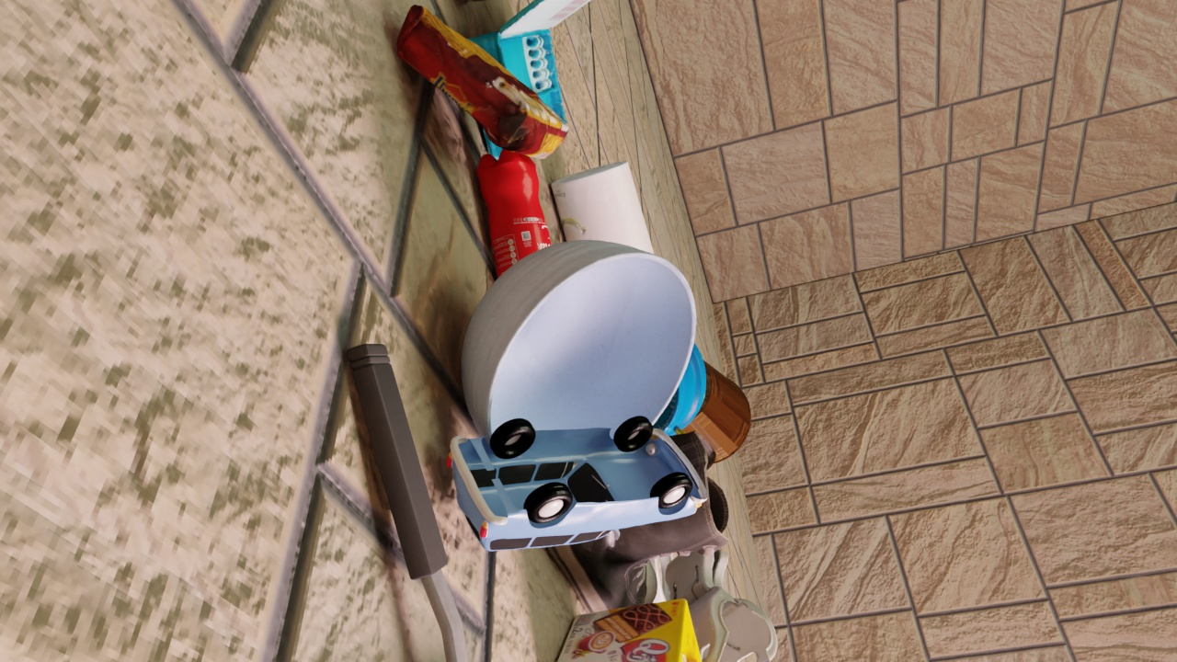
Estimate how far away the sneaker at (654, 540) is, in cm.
63.3
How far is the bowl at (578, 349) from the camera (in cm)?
49.3
